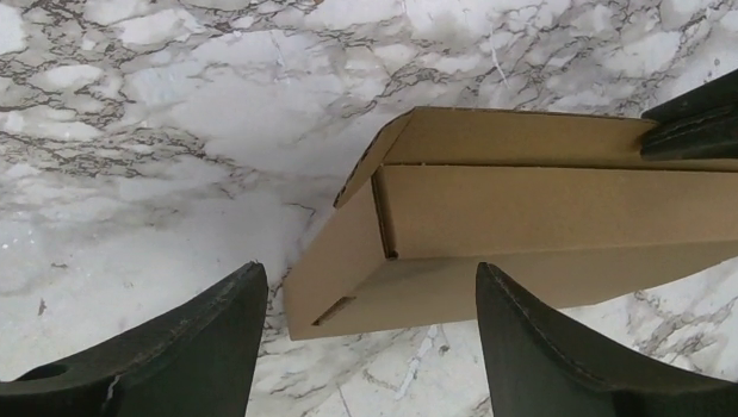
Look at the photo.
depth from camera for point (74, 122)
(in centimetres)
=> Approximately 22.8 cm
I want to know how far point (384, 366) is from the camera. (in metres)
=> Approximately 0.293 m
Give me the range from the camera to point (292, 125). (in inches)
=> Approximately 10.3 in
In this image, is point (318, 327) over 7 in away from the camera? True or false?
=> True
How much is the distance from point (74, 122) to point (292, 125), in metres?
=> Approximately 0.095 m
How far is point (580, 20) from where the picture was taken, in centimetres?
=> Approximately 32.2 cm
